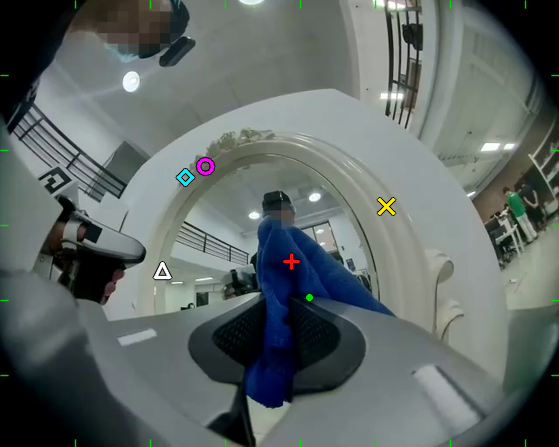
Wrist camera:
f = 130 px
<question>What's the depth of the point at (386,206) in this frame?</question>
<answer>13.1 cm</answer>
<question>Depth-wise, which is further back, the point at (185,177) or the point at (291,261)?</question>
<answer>The point at (185,177)</answer>
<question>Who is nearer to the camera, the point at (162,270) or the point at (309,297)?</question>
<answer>The point at (309,297)</answer>
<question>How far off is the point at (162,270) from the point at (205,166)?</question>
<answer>31.2 cm</answer>
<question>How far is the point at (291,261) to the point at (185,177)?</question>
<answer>40.1 cm</answer>
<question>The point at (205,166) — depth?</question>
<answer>32.6 cm</answer>
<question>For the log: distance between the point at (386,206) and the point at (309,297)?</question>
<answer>13.5 cm</answer>
